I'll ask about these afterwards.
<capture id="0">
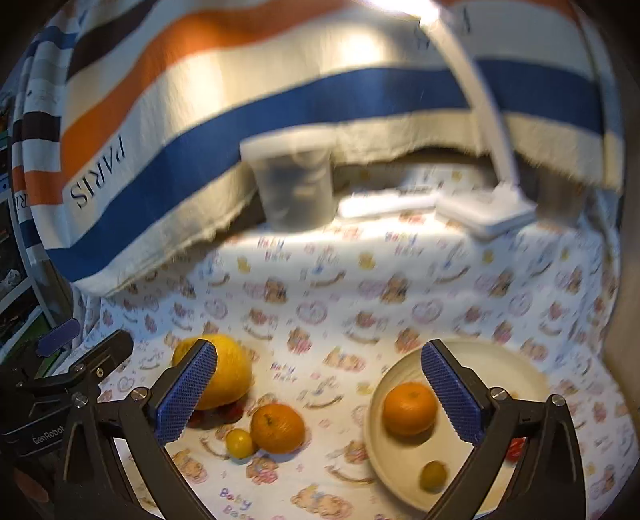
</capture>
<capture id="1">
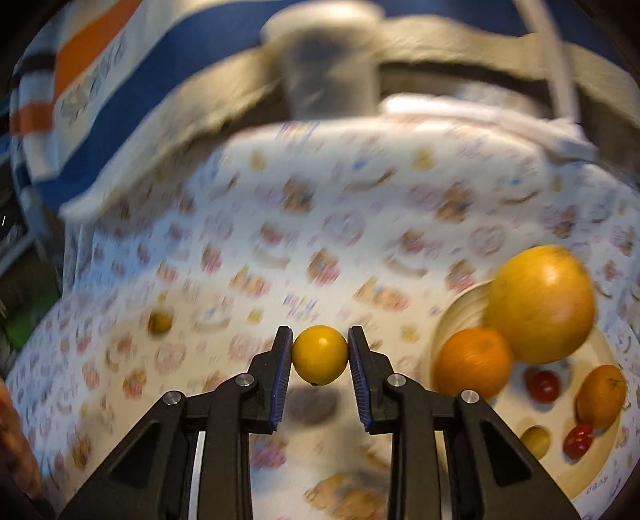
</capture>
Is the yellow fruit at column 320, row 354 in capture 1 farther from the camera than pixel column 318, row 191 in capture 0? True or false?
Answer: False
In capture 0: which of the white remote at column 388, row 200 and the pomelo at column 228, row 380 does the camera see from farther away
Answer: The white remote
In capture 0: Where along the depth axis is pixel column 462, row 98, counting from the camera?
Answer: ~210 millimetres
